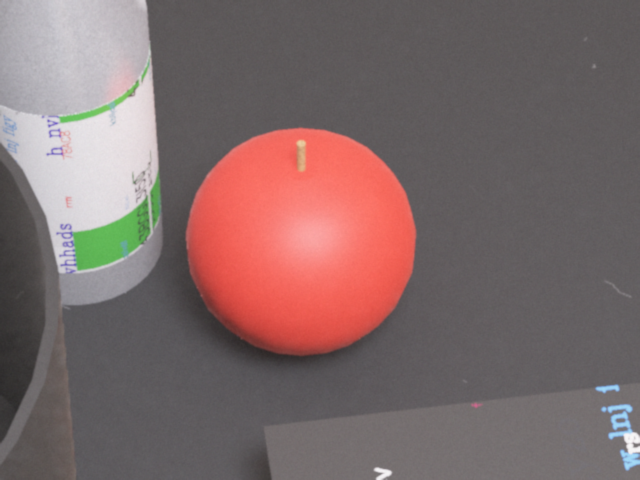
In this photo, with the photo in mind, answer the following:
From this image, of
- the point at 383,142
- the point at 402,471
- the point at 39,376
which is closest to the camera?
the point at 39,376

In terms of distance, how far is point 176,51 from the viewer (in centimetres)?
74.0

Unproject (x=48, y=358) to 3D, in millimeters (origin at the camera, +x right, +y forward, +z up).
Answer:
(-63, 503, -27)

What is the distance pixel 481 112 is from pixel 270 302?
0.141 meters

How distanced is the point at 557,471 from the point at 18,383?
15.4cm

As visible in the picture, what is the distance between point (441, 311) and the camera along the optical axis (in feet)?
2.176

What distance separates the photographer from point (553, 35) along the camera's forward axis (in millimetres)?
746

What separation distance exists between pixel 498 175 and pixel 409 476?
14.5cm

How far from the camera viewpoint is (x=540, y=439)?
59.8cm

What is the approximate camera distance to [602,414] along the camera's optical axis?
0.604 metres

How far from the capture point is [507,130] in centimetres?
71.5

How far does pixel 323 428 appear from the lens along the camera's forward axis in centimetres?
60.0

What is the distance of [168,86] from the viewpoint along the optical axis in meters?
0.728

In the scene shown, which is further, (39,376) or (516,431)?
(516,431)

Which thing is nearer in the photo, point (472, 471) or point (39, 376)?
point (39, 376)

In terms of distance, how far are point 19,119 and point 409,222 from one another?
116 mm

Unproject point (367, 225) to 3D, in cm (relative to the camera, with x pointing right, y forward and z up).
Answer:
(1.3, 61.4, 0.4)

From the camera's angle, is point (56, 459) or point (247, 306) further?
point (247, 306)

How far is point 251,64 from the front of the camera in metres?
0.736

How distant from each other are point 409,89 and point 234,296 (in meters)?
0.140

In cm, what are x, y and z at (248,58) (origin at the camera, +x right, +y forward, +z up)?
(-2.4, 73.8, 6.2)

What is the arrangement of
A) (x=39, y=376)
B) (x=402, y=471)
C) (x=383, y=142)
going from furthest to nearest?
(x=383, y=142) > (x=402, y=471) > (x=39, y=376)
